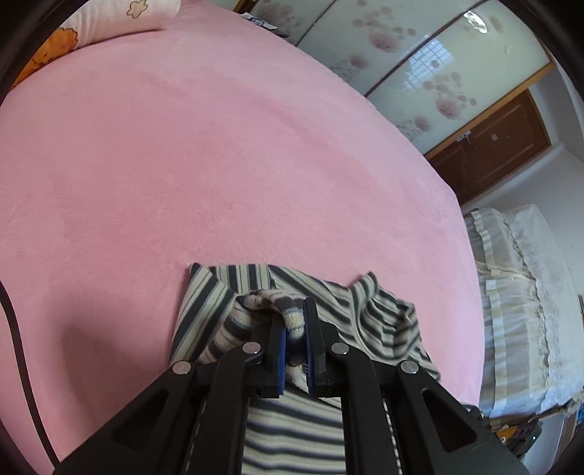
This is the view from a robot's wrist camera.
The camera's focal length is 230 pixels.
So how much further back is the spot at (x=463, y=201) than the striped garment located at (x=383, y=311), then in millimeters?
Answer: 1886 mm
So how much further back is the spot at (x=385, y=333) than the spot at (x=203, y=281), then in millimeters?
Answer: 88 mm
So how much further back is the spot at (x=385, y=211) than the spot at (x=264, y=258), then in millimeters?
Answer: 196 mm
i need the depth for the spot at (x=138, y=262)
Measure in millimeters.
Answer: 147 mm
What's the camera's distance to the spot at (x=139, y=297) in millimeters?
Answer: 138 mm
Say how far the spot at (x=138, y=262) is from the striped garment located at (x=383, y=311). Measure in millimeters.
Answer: 280 mm
